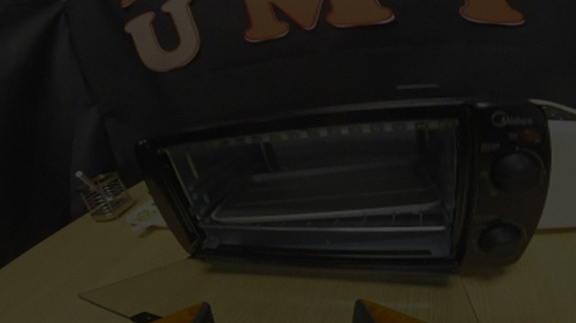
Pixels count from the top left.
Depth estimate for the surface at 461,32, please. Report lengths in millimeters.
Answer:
594 millimeters.
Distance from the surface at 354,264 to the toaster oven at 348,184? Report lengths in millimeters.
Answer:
119 millimeters.
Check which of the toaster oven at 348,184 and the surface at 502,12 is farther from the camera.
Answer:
The surface at 502,12.
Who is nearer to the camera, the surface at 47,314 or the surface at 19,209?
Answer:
The surface at 47,314.
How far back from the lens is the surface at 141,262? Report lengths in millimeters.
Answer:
393 millimeters.
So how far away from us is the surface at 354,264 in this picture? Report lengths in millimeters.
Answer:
267 millimeters.
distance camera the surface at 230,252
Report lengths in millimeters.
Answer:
321 millimeters.
